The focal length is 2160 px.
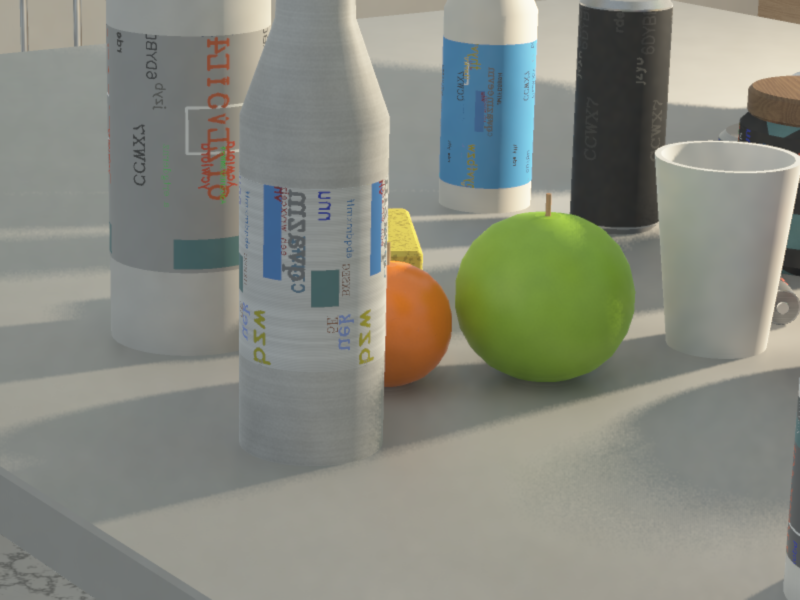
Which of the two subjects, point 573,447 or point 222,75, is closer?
point 573,447

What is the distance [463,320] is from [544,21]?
1.047m

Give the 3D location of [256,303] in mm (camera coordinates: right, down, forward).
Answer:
(-57, 1, 863)

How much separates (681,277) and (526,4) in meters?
0.297

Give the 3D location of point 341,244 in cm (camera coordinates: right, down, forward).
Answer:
(-2.3, -2.2, 84.9)

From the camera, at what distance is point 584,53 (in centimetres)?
122.1

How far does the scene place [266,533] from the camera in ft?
2.640

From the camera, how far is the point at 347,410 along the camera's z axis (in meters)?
0.870

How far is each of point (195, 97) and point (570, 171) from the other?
46.5 centimetres

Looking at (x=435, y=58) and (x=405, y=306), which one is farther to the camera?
(x=435, y=58)

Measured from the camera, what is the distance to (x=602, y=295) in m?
0.947

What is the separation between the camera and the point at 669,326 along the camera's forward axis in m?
1.033

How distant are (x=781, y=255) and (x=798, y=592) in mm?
297

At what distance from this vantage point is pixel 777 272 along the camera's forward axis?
101.8 cm

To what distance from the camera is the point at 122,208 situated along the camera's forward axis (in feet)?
3.281

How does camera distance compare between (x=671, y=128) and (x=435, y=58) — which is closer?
(x=671, y=128)

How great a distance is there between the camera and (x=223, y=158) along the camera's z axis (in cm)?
98.5

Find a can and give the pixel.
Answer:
[620,112]
